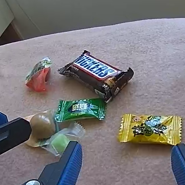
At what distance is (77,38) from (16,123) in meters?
0.155

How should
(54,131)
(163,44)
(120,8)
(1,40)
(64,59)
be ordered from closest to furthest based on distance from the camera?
(54,131), (163,44), (64,59), (120,8), (1,40)

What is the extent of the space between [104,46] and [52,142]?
128 millimetres

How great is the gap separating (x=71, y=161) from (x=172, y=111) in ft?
0.329

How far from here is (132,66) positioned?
200mm

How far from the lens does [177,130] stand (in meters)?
0.141

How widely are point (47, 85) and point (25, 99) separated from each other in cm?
3.1

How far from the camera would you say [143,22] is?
0.786 feet

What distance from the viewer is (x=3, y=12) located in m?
0.679

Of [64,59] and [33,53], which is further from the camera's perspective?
[33,53]

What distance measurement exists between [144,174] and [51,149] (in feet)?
0.252

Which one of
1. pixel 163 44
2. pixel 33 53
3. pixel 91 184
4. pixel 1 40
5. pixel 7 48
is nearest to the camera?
pixel 91 184

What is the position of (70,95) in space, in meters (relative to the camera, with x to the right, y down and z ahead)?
(-0.022, 0.003, 0.204)

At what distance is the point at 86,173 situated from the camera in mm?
149

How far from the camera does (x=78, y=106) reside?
0.184 m

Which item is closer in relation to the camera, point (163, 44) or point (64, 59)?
point (163, 44)

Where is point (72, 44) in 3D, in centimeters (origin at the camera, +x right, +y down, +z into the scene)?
(-2.6, -6.2, 25.5)

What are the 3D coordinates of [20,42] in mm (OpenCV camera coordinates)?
(-121, -82, 310)

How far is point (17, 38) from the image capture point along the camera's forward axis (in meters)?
0.807

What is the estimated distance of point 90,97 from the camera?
0.636ft

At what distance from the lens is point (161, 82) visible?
0.578ft

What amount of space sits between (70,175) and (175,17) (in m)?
0.651

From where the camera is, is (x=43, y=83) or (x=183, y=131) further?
(x=43, y=83)
